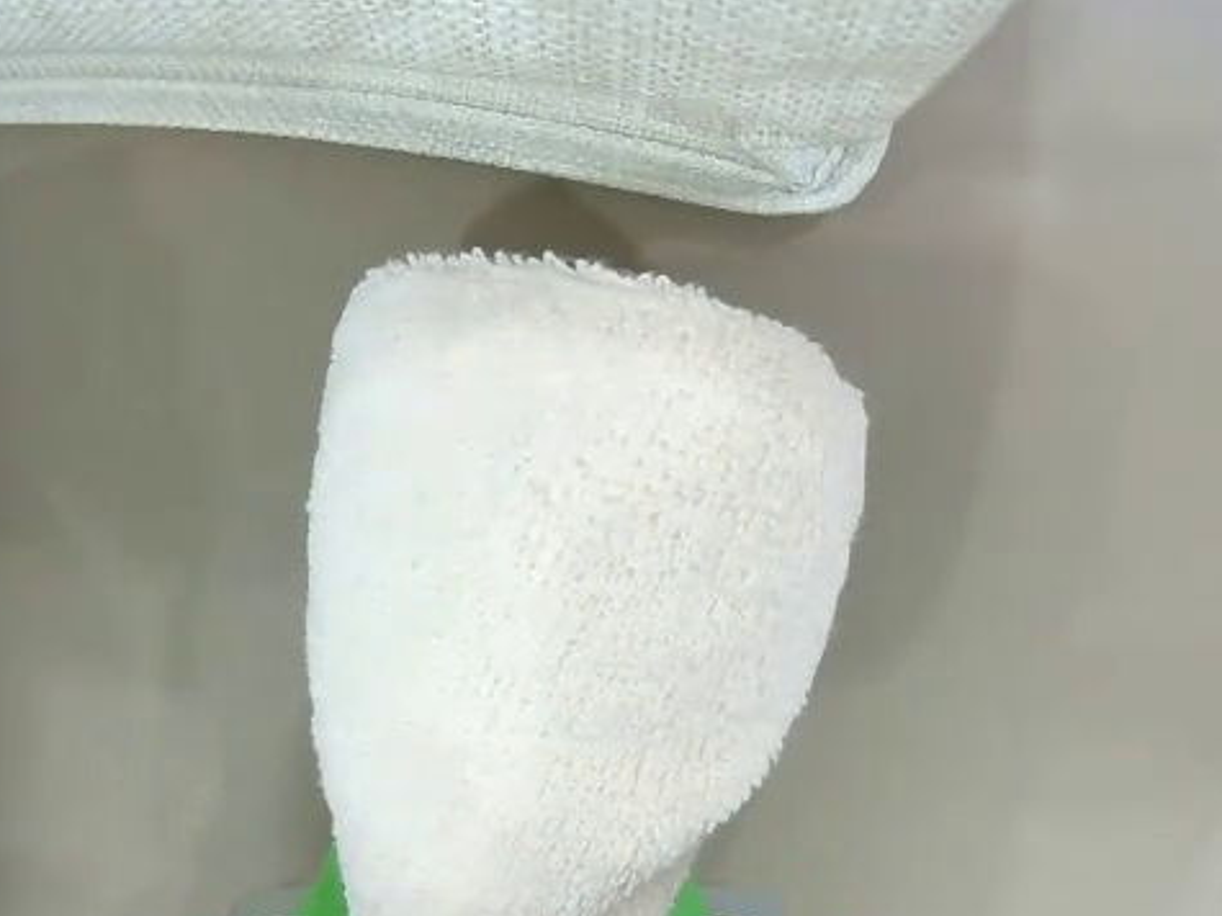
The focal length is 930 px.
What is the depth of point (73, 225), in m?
0.159
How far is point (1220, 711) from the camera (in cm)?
17.2
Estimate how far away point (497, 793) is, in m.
0.098
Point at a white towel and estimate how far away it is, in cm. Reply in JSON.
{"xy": [590, 469], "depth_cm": 9.3}
